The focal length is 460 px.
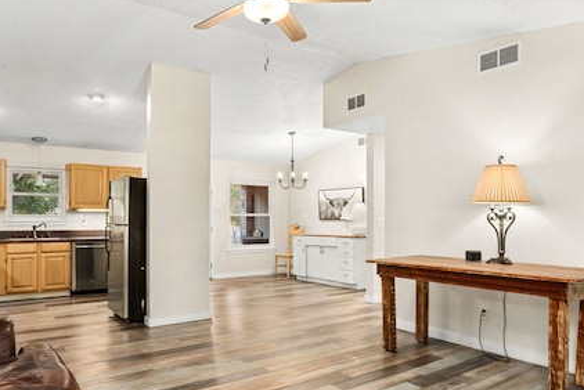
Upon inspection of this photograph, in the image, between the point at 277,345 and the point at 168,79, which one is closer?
the point at 277,345

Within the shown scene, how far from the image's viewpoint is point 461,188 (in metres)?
4.07

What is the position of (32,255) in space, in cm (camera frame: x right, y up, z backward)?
(-354, -82, -615)

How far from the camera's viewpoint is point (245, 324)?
4.77m

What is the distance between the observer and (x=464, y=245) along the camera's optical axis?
4.03 m

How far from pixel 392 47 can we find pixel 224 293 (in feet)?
13.7

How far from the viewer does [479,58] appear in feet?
13.1

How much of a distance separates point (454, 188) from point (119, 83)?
3.64 meters

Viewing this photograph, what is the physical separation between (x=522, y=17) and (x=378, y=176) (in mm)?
3048

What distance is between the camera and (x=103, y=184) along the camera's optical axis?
23.3 ft

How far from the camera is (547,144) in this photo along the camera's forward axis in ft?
11.6

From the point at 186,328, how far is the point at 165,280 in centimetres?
55

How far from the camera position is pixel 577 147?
3.37 meters

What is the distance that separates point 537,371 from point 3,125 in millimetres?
6551

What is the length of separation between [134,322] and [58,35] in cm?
284

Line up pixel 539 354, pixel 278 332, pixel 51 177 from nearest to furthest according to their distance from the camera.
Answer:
pixel 539 354
pixel 278 332
pixel 51 177

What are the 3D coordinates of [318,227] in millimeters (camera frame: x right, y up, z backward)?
(504, -631, -8823)

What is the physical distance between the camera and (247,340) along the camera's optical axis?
4108 millimetres

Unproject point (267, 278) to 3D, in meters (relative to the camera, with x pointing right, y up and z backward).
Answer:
(-0.46, -1.58, -8.58)

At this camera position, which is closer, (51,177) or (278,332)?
(278,332)

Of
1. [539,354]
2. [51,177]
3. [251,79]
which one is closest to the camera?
[539,354]

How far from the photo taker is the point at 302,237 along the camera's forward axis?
828 centimetres

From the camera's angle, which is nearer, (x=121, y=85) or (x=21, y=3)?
(x=21, y=3)
